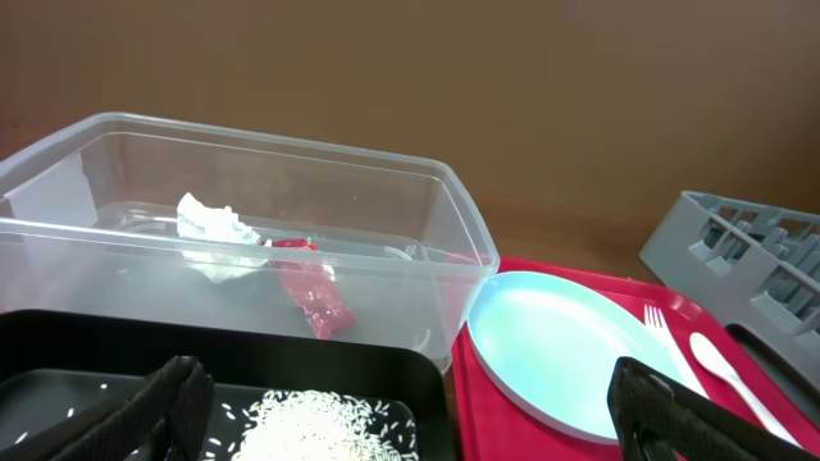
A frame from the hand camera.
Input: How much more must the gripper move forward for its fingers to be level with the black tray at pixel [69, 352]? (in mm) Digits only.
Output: 118
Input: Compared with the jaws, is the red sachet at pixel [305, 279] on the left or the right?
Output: left
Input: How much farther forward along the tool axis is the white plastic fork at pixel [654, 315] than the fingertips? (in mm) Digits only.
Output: 283
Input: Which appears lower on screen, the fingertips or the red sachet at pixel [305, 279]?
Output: The fingertips
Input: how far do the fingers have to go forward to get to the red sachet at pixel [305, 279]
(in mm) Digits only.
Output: 140
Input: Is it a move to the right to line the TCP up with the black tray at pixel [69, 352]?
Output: No
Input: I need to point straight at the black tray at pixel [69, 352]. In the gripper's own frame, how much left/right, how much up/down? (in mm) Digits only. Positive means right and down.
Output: [-205, 102]
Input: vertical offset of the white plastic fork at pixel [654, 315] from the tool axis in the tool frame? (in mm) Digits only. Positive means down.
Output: 200
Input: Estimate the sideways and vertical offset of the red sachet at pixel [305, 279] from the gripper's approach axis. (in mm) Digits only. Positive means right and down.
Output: [-63, 64]
